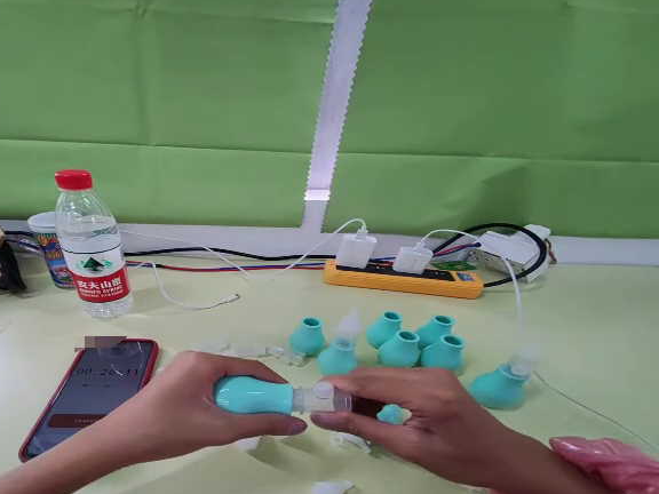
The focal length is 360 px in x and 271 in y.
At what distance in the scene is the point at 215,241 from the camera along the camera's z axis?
58.9 cm

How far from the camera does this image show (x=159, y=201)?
1.754 ft

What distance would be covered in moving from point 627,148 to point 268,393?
0.666 metres

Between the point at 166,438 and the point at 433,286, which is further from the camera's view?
the point at 433,286

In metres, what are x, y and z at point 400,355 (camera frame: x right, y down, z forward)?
(0.071, 0.146, 0.381)

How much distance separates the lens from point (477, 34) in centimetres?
51.3

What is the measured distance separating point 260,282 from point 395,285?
7.69 inches

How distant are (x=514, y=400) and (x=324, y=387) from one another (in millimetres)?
240

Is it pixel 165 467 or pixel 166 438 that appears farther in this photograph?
pixel 165 467

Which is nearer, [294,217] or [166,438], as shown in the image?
[166,438]

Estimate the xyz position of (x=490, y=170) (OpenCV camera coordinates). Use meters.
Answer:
(0.214, -0.135, 0.614)

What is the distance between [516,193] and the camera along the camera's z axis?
2.113 feet

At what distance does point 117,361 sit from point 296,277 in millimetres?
309

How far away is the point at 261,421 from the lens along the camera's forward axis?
6.95 inches

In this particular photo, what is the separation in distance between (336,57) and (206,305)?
44.9 cm

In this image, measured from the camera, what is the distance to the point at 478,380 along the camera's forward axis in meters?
0.376

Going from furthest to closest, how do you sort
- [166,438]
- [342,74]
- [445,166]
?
[445,166] > [342,74] > [166,438]

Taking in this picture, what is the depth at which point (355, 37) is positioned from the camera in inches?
20.28

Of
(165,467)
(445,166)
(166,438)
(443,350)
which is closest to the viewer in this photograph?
(166,438)

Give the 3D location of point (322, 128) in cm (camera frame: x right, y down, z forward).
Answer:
(-1.6, -21.6, 56.5)

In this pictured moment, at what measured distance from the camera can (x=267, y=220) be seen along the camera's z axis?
58.7 centimetres

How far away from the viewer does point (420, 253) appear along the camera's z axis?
0.575m

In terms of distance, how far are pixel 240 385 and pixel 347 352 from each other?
177mm
